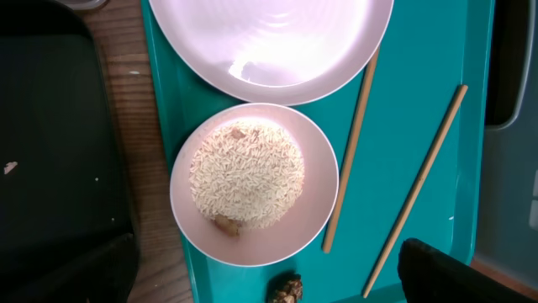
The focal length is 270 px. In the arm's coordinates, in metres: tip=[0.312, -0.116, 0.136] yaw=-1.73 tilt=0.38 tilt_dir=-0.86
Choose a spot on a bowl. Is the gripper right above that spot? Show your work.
Bowl: at (262, 247)
Spot straight below the gripper: (229, 169)
Offset right in the image ≈ 0.024 m
Offset up in the image ≈ -0.061 m
Image right, in the arm's axes = (cos(yaw), sin(yaw)) = (cos(-1.73), sin(-1.73)) = (-0.159, -0.987)
Image up, in the arm's axes = (-sin(yaw), cos(yaw)) = (0.987, -0.159)
Move = offset right × image right + offset up × image up = 0.024 × (-0.159, -0.987) + (-0.061) × (0.987, -0.159) = (-0.064, -0.014) m
Goal = tip + move = (0.312, -0.116) + (-0.064, -0.014) = (0.248, -0.130) m
Distance to move = √((-0.064)² + (-0.014)²) = 0.066 m
Lined up (within 0.02 m)? 0.066 ≥ 0.02, so no
